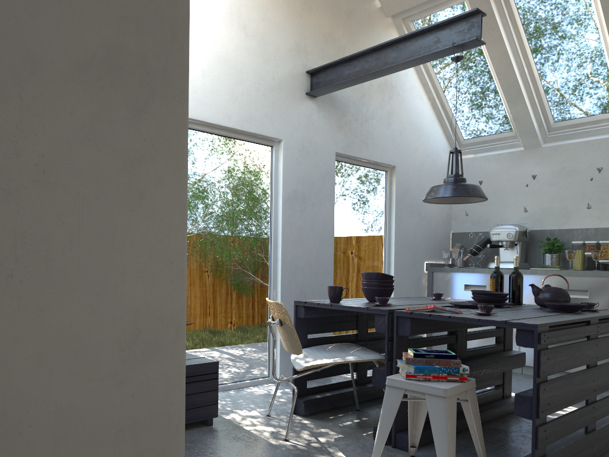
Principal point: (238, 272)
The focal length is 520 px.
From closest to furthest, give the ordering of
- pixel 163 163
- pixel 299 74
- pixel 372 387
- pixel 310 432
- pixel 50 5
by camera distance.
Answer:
1. pixel 50 5
2. pixel 163 163
3. pixel 310 432
4. pixel 372 387
5. pixel 299 74

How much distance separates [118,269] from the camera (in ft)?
5.37

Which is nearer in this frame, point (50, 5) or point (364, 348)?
point (50, 5)

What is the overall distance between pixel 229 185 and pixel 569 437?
9.41 ft

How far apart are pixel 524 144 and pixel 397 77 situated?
1.56m

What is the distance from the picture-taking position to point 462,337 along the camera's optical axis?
3.45m

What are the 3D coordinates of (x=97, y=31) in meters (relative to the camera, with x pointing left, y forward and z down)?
(0.42, 1.58, -0.73)

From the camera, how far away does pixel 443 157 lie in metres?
6.18

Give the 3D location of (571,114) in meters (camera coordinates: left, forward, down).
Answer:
(-3.38, 5.29, -1.61)

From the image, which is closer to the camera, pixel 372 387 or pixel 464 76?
pixel 372 387

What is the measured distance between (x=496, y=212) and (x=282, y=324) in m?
3.95

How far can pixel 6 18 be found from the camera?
141 centimetres

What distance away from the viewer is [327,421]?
11.4 feet

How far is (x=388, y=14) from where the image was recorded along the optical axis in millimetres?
5391

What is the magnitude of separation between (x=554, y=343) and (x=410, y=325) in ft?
2.28

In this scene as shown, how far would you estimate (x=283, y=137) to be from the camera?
4529 mm

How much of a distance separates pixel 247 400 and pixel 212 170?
5.98 feet

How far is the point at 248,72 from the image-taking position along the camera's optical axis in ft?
14.0

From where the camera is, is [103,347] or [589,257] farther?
[589,257]

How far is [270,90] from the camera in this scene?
14.5 ft

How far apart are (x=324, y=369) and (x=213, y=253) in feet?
4.11

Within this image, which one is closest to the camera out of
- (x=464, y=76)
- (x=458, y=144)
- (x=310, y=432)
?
(x=310, y=432)

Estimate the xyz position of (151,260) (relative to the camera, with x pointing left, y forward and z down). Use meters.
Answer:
(0.29, 1.71, -0.04)
